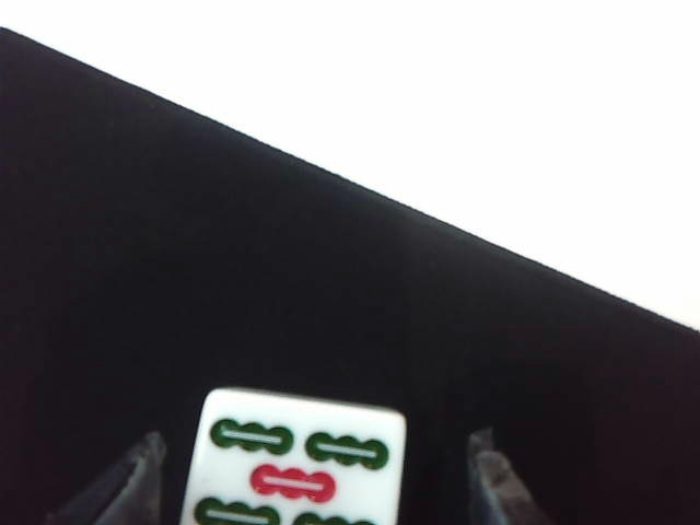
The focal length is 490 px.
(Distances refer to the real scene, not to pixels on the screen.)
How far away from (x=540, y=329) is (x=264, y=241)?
0.08m

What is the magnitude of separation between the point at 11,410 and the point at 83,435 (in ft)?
0.06

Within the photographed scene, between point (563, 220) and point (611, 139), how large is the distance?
1.19 inches

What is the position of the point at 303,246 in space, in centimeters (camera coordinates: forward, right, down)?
(13.5, -1.5, -0.5)

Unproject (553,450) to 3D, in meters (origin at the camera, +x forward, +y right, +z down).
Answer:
(0.126, 0.049, 0.047)

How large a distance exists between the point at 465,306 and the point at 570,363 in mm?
31

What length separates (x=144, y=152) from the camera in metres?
0.14

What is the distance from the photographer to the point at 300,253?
13.5cm

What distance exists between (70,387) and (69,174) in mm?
58

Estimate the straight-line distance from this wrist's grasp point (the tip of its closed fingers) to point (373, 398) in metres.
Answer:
0.04

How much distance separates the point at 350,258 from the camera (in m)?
0.14

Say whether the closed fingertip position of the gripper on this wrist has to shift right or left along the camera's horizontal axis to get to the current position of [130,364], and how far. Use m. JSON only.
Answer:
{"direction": "left", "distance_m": 0.049}

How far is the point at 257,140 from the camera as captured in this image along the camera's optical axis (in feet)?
0.47

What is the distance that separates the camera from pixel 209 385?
126 millimetres

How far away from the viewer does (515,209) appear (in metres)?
0.14

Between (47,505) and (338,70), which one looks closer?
(47,505)

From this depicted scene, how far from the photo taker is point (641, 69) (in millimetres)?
154

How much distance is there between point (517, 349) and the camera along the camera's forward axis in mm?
131

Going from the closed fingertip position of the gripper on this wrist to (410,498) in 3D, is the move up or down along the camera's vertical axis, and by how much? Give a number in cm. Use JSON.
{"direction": "down", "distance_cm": 2.0}

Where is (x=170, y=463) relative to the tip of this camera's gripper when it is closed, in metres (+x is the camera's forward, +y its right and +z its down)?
(0.027, -0.037, 0.011)

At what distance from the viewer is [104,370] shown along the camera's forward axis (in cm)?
12.6

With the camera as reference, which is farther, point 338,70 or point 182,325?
point 338,70

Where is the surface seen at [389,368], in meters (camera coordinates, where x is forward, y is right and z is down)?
(0.129, 0.008, 0.027)

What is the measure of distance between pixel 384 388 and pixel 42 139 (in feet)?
0.38
